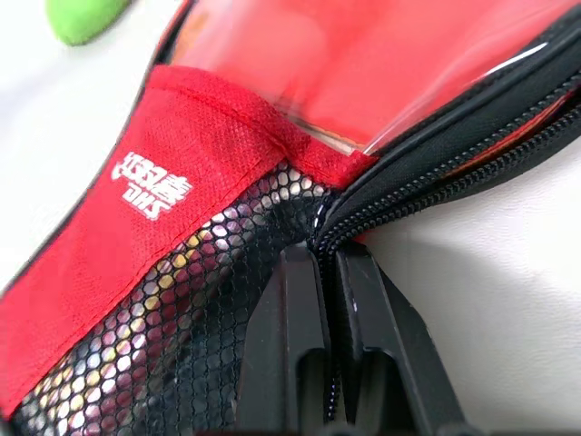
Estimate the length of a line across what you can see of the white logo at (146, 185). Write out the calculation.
True size ≈ 1.5 cm
Opposite edges: (132, 205), (160, 167)
Apparent size = √((160 − 132)² + (205 − 167)²) = 47 px
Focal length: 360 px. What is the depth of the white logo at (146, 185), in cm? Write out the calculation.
Depth = focal length × true size ÷ apparent size = 360 × 1.5 ÷ 47 = 11.5 cm
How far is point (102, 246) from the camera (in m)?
0.11
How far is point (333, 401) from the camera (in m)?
0.07
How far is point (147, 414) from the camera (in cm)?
9.7
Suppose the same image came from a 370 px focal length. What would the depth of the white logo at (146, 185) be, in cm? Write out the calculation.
Depth = focal length × true size ÷ apparent size = 370 × 1.5 ÷ 47 = 11.8 cm
